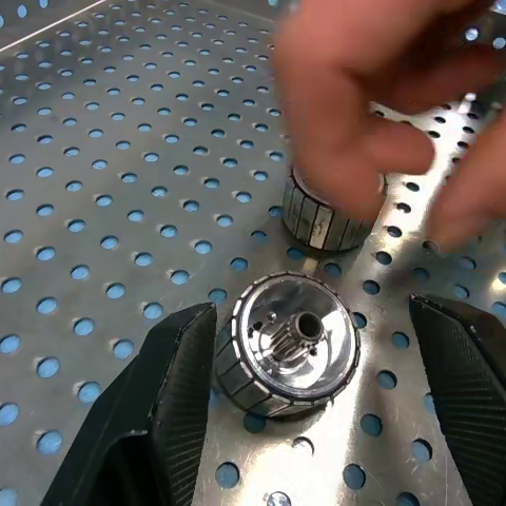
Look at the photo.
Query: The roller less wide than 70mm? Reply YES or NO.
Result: YES
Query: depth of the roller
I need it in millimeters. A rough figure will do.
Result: 110
